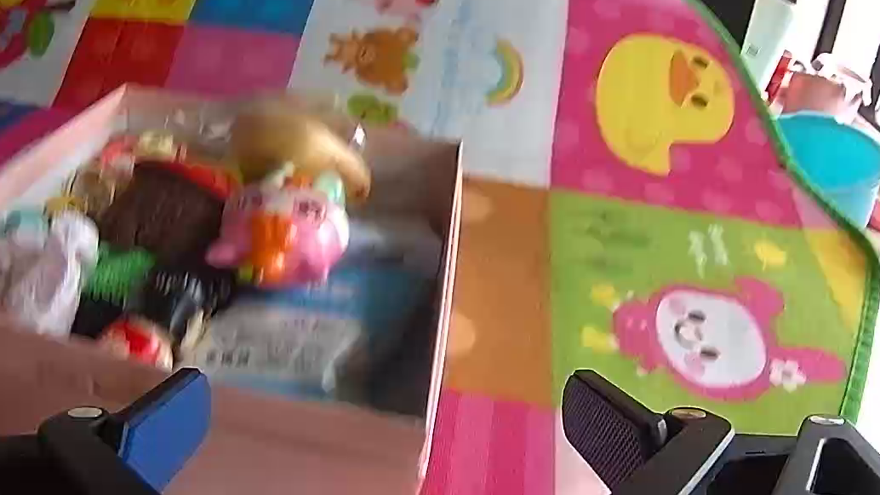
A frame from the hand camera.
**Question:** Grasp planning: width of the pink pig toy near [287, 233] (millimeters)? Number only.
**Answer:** 49

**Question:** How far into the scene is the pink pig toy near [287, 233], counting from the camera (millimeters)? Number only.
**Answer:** 230

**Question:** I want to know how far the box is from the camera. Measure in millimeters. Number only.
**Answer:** 174

